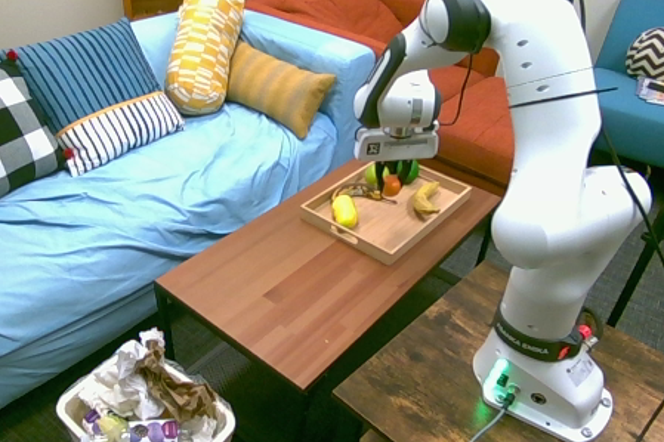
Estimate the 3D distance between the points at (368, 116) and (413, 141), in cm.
23.1
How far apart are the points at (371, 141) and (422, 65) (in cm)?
32.7
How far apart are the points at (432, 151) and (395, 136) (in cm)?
11.3
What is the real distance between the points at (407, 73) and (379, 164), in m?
0.358
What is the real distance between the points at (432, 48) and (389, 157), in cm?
41.0
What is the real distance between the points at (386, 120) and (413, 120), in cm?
5.8
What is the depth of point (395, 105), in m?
1.204
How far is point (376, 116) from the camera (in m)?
1.205
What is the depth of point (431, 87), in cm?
121.8
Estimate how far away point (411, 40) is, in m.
1.051
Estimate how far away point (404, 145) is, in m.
1.392
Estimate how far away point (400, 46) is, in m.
1.064
